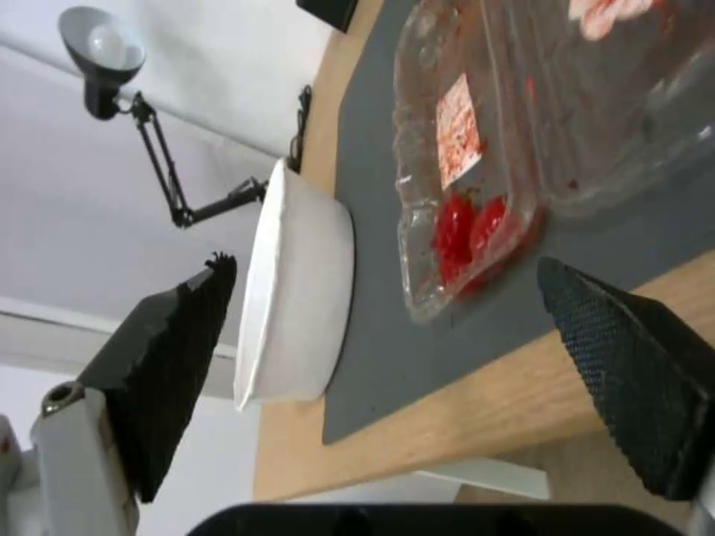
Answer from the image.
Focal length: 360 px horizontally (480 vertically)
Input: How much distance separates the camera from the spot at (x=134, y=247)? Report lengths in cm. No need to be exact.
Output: 99 cm
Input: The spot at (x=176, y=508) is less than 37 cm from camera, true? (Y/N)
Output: N
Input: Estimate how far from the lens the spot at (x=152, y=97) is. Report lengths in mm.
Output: 908 mm
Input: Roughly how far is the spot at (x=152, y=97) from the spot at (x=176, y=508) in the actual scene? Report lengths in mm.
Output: 759 mm
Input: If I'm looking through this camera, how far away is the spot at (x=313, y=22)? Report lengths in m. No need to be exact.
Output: 0.76 m
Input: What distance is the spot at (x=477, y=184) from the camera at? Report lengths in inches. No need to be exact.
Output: 9 in
